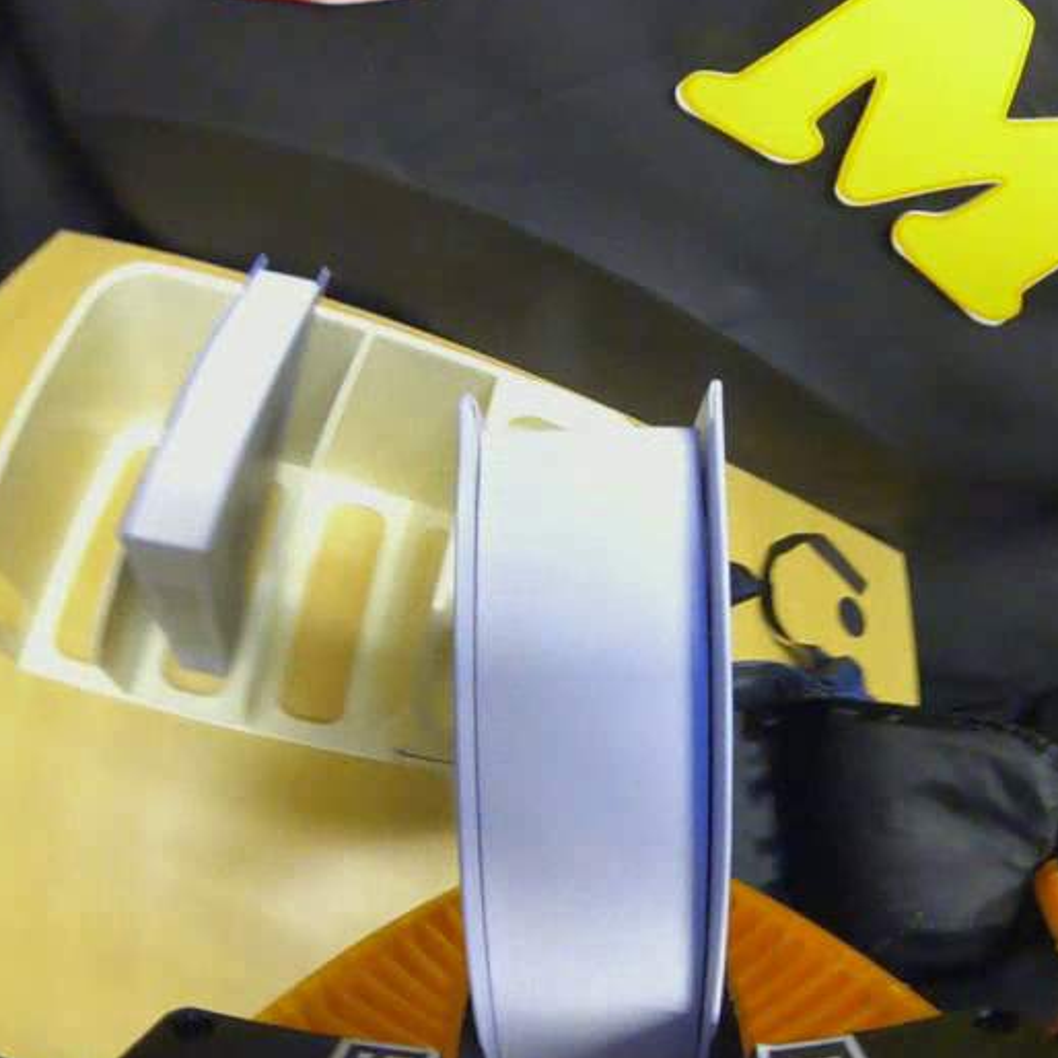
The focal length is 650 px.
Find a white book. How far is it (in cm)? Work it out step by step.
Location: (593, 764)
Edge pixels: (457, 804), (729, 804)
Apparent span = 729 - 457 = 272 px
Actual span ~ 4.3 cm
Depth = focal length * actual span / apparent span = 650 * 4.3 / 272 = 10.3 cm
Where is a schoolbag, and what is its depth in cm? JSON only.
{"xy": [917, 805], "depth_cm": 43.9}
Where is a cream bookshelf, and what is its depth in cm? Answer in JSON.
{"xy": [365, 422], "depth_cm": 38.6}
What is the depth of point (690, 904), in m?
0.10
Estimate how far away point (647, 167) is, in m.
0.35
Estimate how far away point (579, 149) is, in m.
0.34
